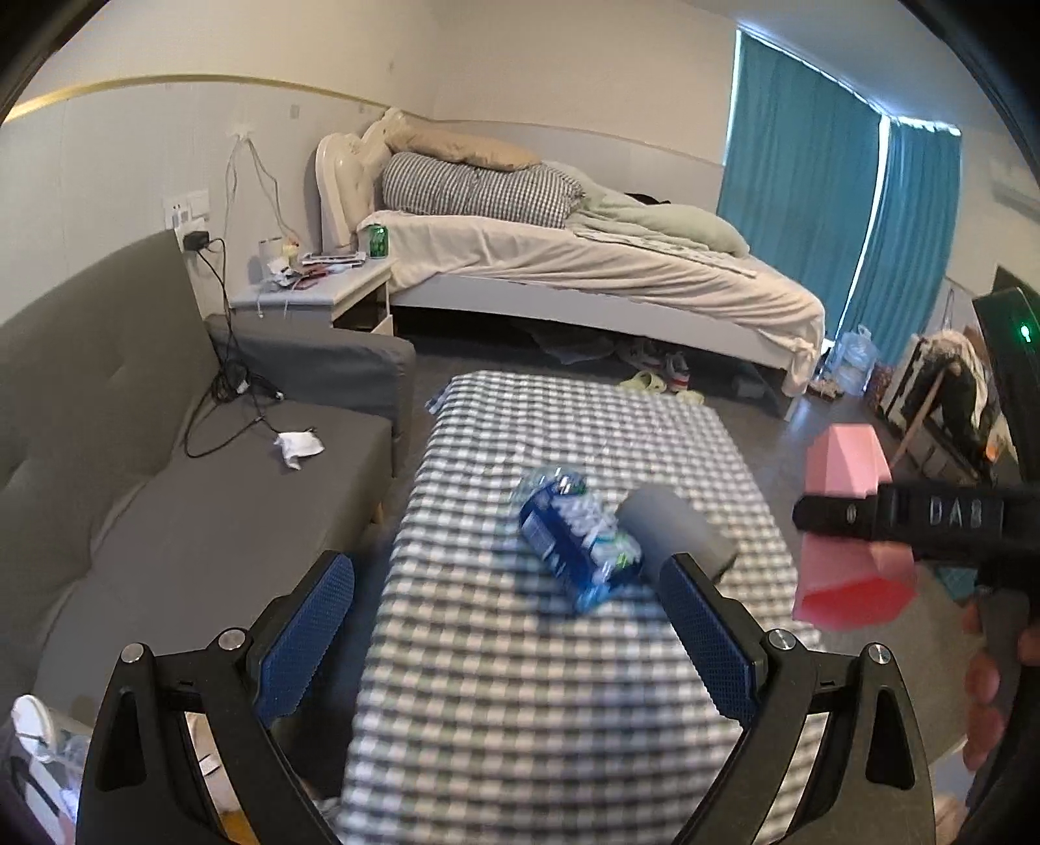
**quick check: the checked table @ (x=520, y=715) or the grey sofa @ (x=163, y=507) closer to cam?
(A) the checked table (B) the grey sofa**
A

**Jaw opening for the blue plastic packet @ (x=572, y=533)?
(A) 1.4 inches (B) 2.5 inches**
B

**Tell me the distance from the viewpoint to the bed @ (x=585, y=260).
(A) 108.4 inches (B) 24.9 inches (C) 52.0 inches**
C

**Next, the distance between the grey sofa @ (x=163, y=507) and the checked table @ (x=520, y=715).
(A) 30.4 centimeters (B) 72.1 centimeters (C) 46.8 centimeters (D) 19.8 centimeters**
B

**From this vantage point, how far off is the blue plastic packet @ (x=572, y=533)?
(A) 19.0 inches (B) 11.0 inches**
B

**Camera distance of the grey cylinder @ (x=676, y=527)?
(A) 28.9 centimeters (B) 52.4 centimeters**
A

